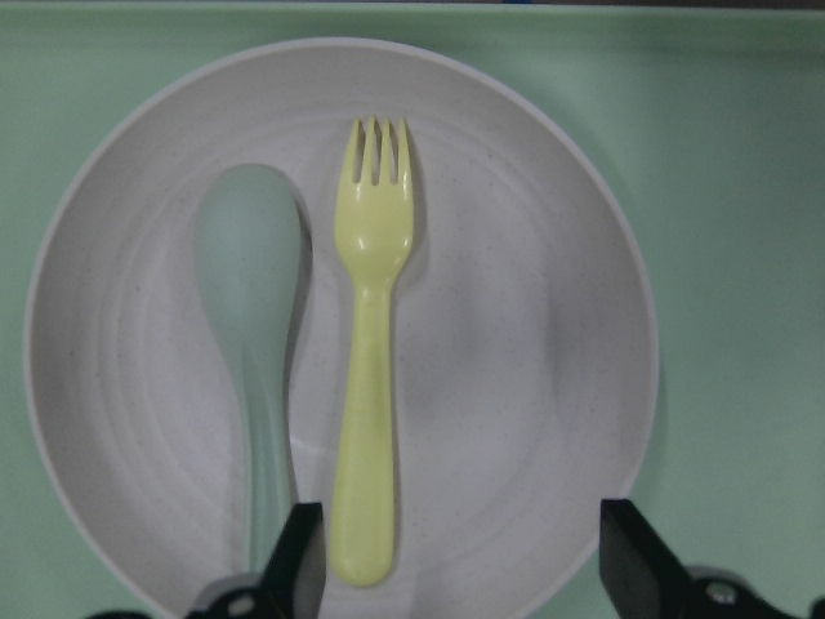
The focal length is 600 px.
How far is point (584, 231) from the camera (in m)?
0.197
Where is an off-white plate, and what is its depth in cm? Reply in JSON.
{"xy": [525, 325], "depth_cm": 21.3}
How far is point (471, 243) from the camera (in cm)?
21.4
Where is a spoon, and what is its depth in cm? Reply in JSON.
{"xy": [248, 225], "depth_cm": 20.6}
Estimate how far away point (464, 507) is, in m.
0.214
